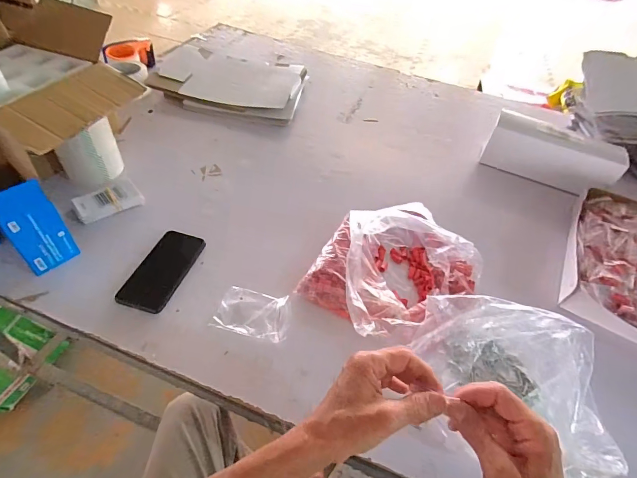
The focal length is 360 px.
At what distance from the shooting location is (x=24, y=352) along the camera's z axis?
3.470 feet

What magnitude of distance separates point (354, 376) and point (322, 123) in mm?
811

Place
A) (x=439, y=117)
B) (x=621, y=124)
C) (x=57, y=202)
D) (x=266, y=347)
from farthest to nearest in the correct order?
(x=439, y=117) → (x=621, y=124) → (x=57, y=202) → (x=266, y=347)

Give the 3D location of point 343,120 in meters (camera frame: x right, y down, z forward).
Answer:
(0.074, -0.344, 1.034)

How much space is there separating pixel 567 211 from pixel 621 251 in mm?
225

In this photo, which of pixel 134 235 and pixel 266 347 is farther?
pixel 134 235

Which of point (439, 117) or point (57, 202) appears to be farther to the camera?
point (439, 117)

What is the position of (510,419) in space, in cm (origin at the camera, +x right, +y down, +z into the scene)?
(16.4, 15.4, 30.3)

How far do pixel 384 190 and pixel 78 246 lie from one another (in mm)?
666

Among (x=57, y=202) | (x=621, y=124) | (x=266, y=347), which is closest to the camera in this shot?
(x=266, y=347)

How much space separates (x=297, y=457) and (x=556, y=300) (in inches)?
22.42

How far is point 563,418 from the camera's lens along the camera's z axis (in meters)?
0.469

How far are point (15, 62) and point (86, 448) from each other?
1015mm

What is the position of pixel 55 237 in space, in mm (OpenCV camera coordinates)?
(-414, -3, 560)

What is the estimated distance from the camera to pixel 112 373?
112.3cm

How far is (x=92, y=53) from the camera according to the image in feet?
2.565

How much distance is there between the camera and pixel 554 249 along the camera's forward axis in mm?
770

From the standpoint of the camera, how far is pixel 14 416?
1119mm

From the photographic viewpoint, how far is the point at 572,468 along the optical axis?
1.495 ft

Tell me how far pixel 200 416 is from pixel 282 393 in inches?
9.15

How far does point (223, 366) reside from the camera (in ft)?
1.639

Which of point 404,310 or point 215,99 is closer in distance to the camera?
point 404,310

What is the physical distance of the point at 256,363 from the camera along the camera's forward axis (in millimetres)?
509
